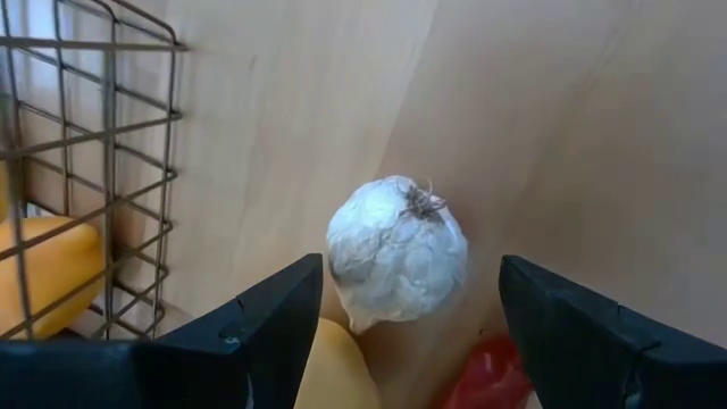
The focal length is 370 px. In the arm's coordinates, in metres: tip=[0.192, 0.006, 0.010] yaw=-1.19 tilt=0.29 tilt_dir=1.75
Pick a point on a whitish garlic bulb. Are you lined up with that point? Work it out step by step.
Whitish garlic bulb: pixel (395, 253)
Where the gripper would land: (400, 273)
Offset right in the picture: about -0.002 m
Offset up in the picture: about 0.006 m
Picture right, in the arm's axes = (cos(yaw), sin(yaw)) = (cos(-1.19), sin(-1.19)) = (0.372, -0.928)
Picture up, in the arm's axes = (-sin(yaw), cos(yaw)) = (0.928, 0.372)
Move = offset right * picture right + offset up * picture up = -0.002 * (0.372, -0.928) + 0.006 * (0.928, 0.372) = (0.005, 0.004) m
Goal = tip + move = (0.192, 0.006) + (0.005, 0.004) = (0.197, 0.010) m
Distance to move = sqrt(0.005^2 + 0.004^2) = 0.006 m
Lined up (within 0.02 m)? 0.006 < 0.02, so yes
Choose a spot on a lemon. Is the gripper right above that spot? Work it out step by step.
Lemon: pixel (331, 369)
Where the gripper would land: (400, 273)
Offset right in the picture: about -0.027 m
Offset up in the picture: about -0.046 m
Picture right, in the arm's axes = (cos(yaw), sin(yaw)) = (cos(-1.19), sin(-1.19)) = (0.372, -0.928)
Picture up, in the arm's axes = (-sin(yaw), cos(yaw)) = (0.928, 0.372)
Move = offset right * picture right + offset up * picture up = -0.027 * (0.372, -0.928) + (-0.046) * (0.928, 0.372) = (-0.053, 0.008) m
Goal = tip + move = (0.192, 0.006) + (-0.053, 0.008) = (0.139, 0.014) m
Distance to move = sqrt((-0.053)^2 + 0.008^2) = 0.054 m
Lined up (within 0.02 m)? 0.054 >= 0.02, so no
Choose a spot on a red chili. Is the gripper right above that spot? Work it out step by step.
Red chili: pixel (487, 376)
Where the gripper would land: (400, 273)
Offset right in the picture: about 0.029 m
Offset up in the picture: about -0.048 m
Picture right, in the arm's axes = (cos(yaw), sin(yaw)) = (cos(-1.19), sin(-1.19)) = (0.372, -0.928)
Picture up, in the arm's axes = (-sin(yaw), cos(yaw)) = (0.928, 0.372)
Move = offset right * picture right + offset up * picture up = 0.029 * (0.372, -0.928) + (-0.048) * (0.928, 0.372) = (-0.034, -0.045) m
Goal = tip + move = (0.192, 0.006) + (-0.034, -0.045) = (0.158, -0.039) m
Distance to move = sqrt((-0.034)^2 + (-0.045)^2) = 0.056 m
Lined up (within 0.02 m)? 0.056 >= 0.02, so no
